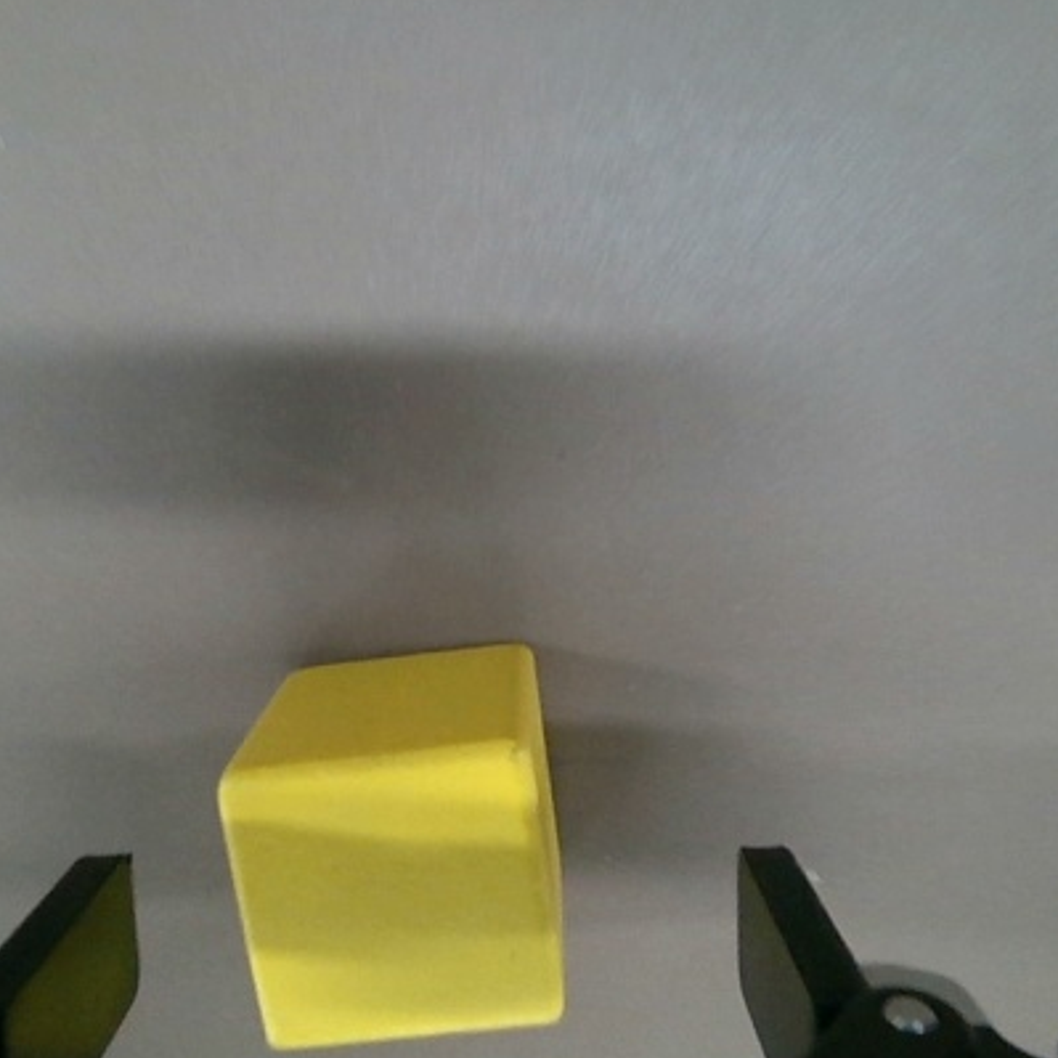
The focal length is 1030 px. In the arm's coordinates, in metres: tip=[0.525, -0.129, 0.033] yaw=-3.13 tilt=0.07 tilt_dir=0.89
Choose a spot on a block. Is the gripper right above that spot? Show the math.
Block: at (401, 879)
Going straight down, the gripper lands at: (437, 870)
Offset right in the image ≈ -0.005 m
Offset up in the image ≈ 0.003 m
Image right, in the arm's axes = (cos(yaw), sin(yaw)) = (cos(-3.13), sin(-3.13)) = (-1.000, -0.012)
Image up, in the arm's axes = (-sin(yaw), cos(yaw)) = (0.012, -1.000)
Move = offset right * image right + offset up * image up = -0.005 * (-1.000, -0.012) + 0.003 * (0.012, -1.000) = (0.005, -0.003) m
Goal = tip + move = (0.525, -0.129) + (0.005, -0.003) = (0.530, -0.132) m
Distance to move = sqrt(0.005^2 + (-0.003)^2) = 0.006 m
Lined up (within 0.02 m)? 0.006 < 0.02, so yes
